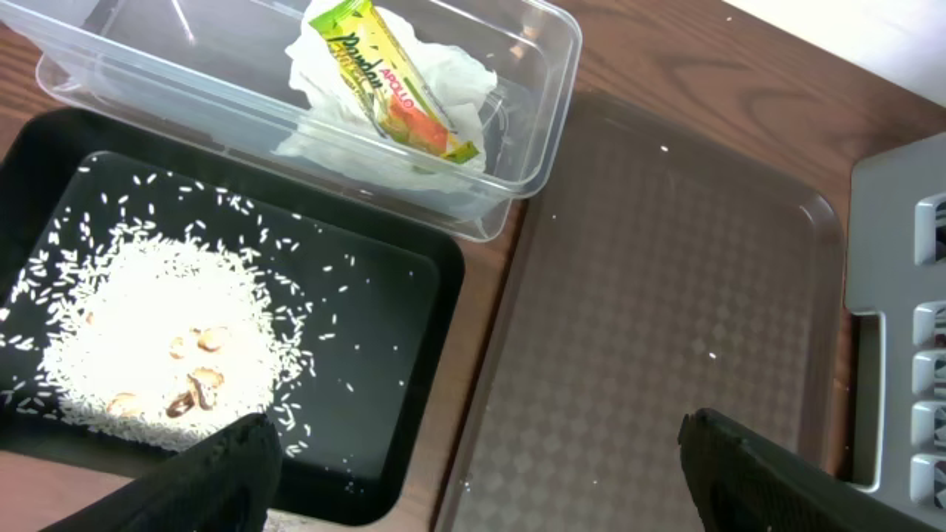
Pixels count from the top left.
The side of the gripper that the black tray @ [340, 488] is on is the left.
Ignoring sideways offset, the black tray is ahead of the fingertips along the gripper's axis by 14.4 cm.
In the gripper's frame, the black tray sits relative to its pointing line, up or down, at 19.3 cm down.
